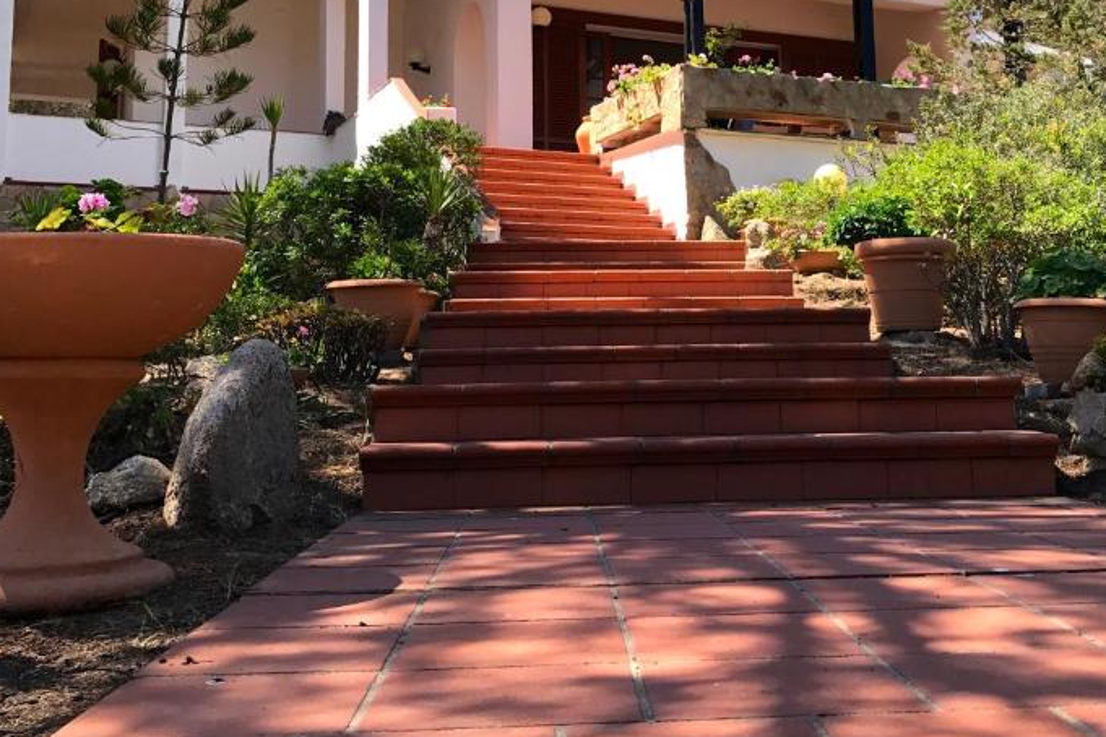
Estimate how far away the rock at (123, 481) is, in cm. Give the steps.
Edge pixels: (85, 491), (171, 473)
True size ≈ 29.6 cm
Size in pixels = √((171 - 85)² + (491 - 473)²) = 88 px
Focal length ≈ 1210 px
Distance from the camera = focal length × true size / size in pixels = 1210 × 29.6 / 88 = 407.0 cm
